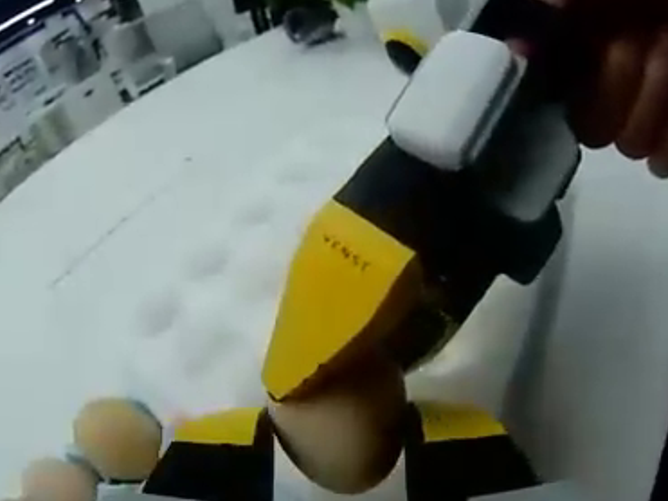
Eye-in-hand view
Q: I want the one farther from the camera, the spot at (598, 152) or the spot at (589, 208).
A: spot at (598, 152)
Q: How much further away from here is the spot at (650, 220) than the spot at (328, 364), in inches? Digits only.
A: 4.9
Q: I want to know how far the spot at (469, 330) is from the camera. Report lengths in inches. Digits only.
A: 7.7
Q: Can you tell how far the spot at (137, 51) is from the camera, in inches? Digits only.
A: 90.1
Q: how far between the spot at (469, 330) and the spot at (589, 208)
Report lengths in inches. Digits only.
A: 5.5
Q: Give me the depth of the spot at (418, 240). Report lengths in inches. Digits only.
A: 3.1
